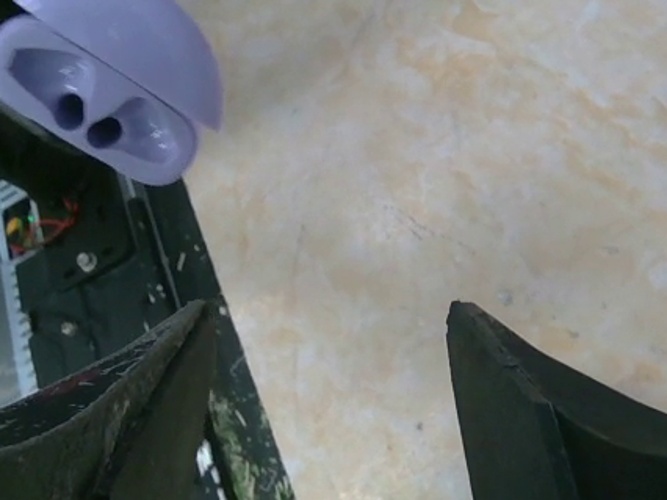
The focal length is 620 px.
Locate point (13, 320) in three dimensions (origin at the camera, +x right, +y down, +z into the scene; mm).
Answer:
(-245, 54, 476)

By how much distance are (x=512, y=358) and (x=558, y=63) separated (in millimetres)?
344

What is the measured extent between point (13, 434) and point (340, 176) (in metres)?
0.360

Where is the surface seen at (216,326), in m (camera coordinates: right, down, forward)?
(-0.080, 0.053, 0.429)

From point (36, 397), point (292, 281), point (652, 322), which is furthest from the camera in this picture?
point (292, 281)

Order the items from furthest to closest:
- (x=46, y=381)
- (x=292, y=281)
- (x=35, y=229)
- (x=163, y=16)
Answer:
1. (x=35, y=229)
2. (x=46, y=381)
3. (x=292, y=281)
4. (x=163, y=16)

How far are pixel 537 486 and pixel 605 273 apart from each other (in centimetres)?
29.0

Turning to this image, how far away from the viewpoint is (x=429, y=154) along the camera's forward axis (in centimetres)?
40.7

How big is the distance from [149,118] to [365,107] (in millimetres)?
312

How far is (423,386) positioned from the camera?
36.0 centimetres

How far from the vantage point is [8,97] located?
0.436ft

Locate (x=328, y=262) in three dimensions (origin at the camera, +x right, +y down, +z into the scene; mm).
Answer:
(-3, 8, 407)

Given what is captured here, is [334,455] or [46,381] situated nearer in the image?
[334,455]

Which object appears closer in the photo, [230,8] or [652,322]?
[652,322]

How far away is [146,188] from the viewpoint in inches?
19.13

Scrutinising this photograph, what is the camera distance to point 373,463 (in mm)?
356

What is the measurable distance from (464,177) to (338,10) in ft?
0.593

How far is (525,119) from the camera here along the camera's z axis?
0.391 m

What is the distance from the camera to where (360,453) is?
360 millimetres

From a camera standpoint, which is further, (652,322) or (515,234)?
(515,234)

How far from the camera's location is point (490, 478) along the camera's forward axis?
4.31 inches

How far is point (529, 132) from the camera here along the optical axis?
38.7 cm

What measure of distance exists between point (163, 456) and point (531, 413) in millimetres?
61
